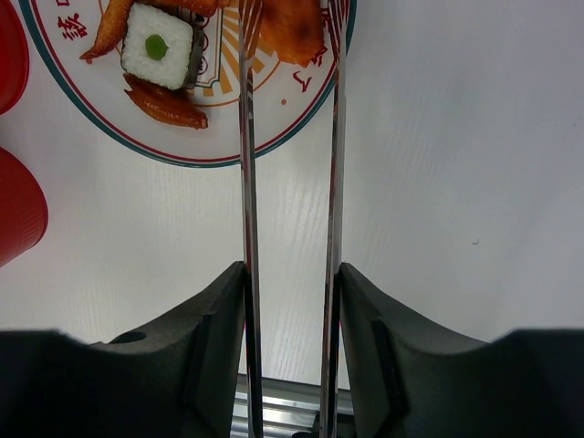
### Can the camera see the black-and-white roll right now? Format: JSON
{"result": true}

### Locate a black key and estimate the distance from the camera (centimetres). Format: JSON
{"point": null, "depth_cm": null}

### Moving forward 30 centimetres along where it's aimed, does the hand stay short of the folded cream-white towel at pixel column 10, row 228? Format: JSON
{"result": null}

